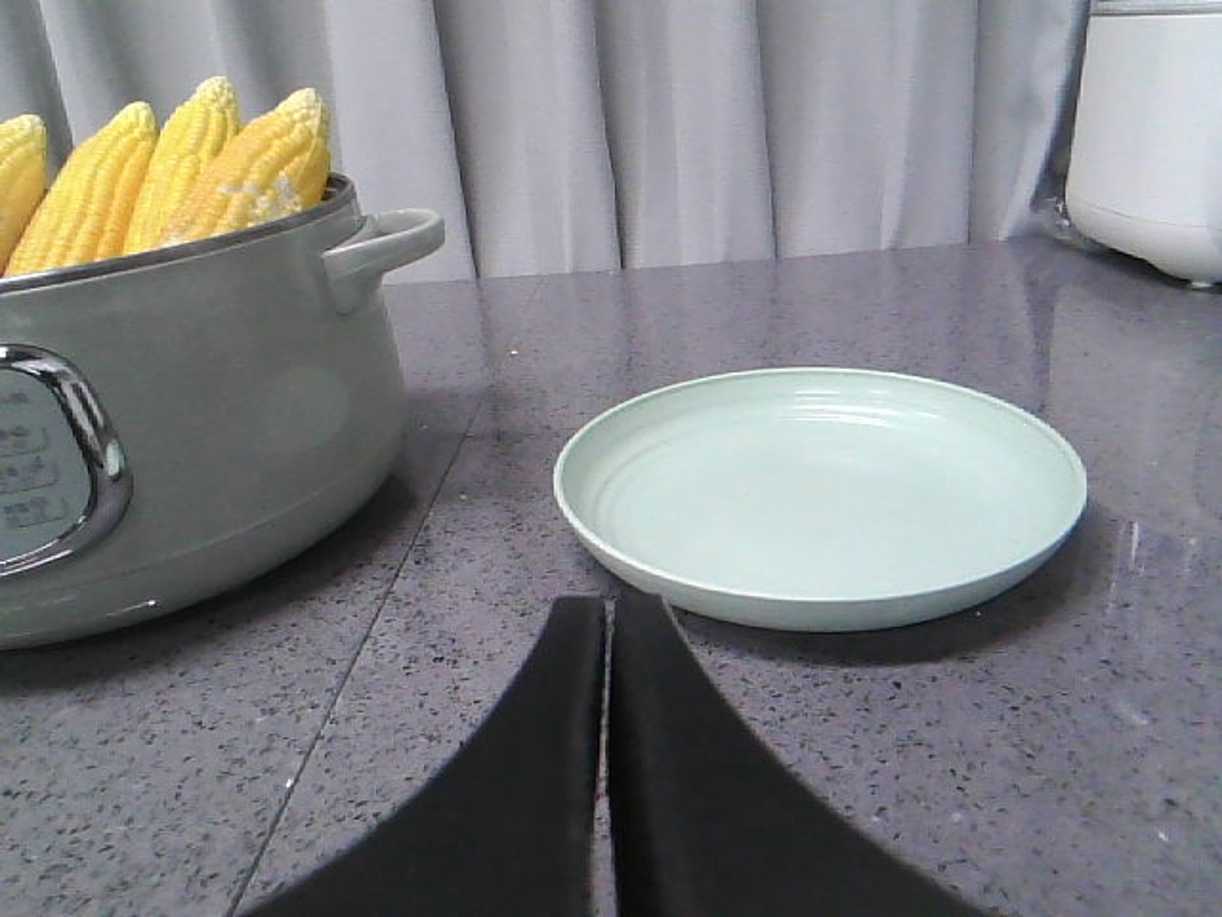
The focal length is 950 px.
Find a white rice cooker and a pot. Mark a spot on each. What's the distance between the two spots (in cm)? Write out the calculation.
White rice cooker: at (1142, 186), depth ≈ 60.5 cm
Pot: at (201, 392), depth ≈ 31.2 cm
Gap across the image ≈ 49.2 cm
Depth gap = 60.5 - 31.2 = 29.3 cm
Total distance = √(gap across the image² + depth gap²) = √(49.2² + 29.3²) = 57.3 cm
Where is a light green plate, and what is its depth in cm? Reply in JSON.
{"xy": [766, 497], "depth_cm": 38.7}
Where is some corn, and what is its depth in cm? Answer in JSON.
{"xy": [201, 125], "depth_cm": 44.1}
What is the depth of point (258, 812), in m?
0.263
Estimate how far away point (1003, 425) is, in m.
0.388
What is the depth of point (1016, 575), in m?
0.295
